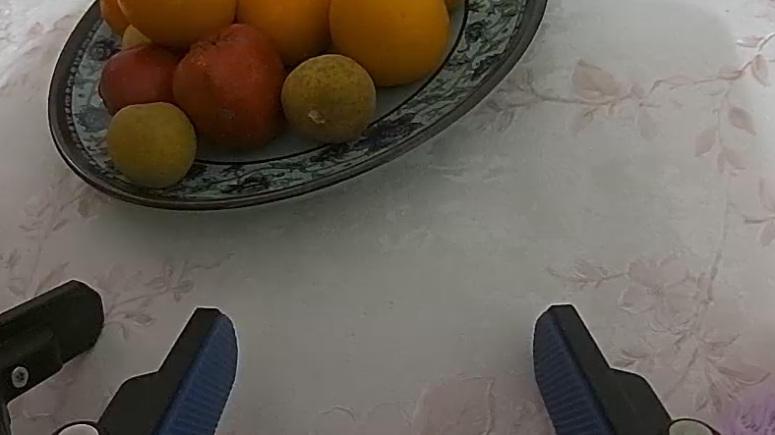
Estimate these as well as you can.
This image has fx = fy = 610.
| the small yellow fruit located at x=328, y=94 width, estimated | 1.0 inches |
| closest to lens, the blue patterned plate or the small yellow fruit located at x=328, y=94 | the small yellow fruit |
